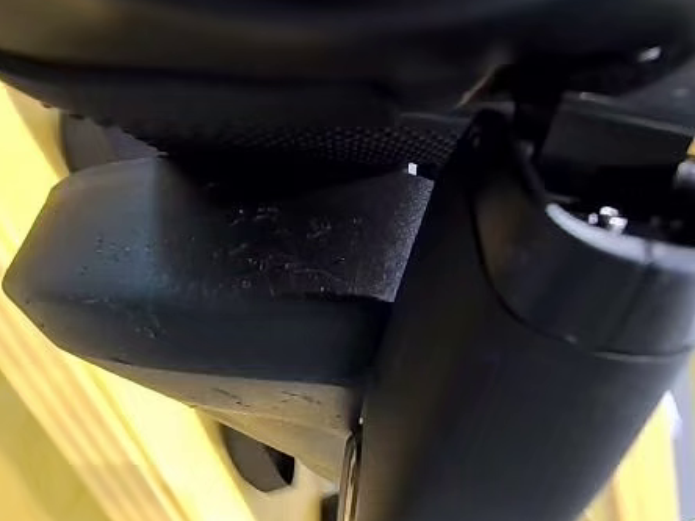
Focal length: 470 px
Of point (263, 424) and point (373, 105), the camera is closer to point (373, 105).
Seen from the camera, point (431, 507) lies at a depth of 8.8 cm.
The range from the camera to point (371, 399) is 9.1 cm.
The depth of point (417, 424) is 8.3 cm.
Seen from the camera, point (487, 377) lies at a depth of 7.3 cm.
